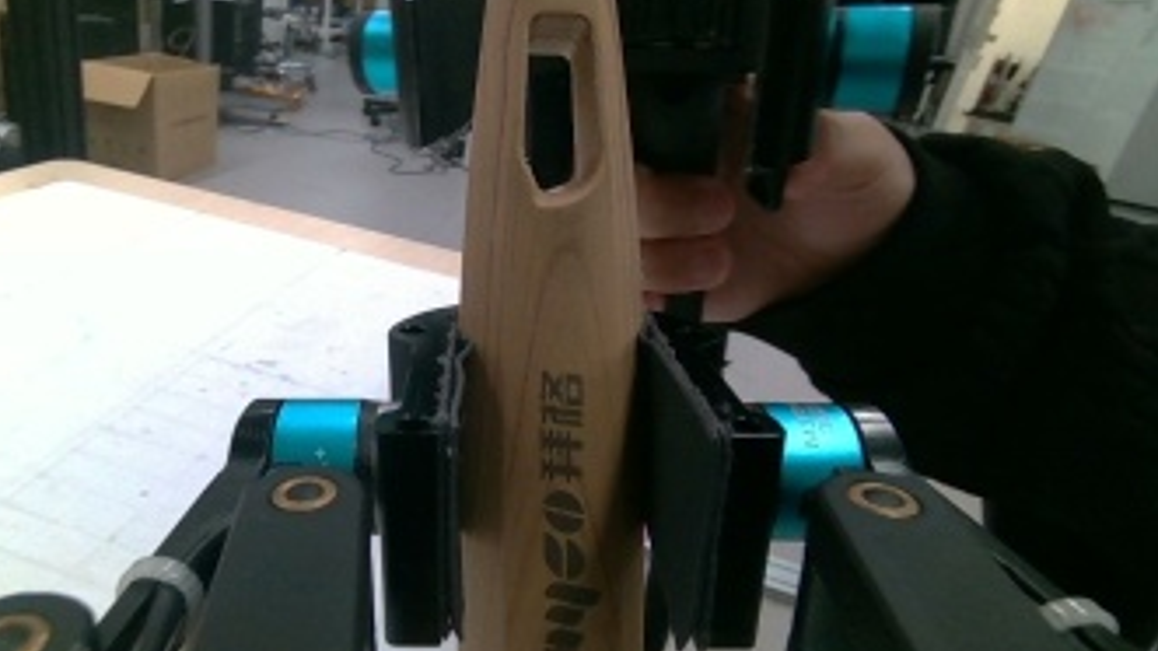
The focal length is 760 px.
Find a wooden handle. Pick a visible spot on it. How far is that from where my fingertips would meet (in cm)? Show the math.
Where the fingertips would meet: at (537, 389), depth ~ 11.4 cm
Wooden handle: at (547, 355), depth ~ 7.9 cm
Forward = object depth - fingertip depth = 7.9 - 11.4 = -3.5 cm
Right of the fingertips ~ -0.2 cm
Down from the fingertips ~ -0.6 cm
Distance = sqrt(forward**2 + right**2 + down**2) = sqrt((-3.5)**2 + (-0.2)**2 + (-0.6)**2) = 3.6 cm
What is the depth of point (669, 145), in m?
0.199
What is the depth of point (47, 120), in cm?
130.8
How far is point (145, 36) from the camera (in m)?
3.407
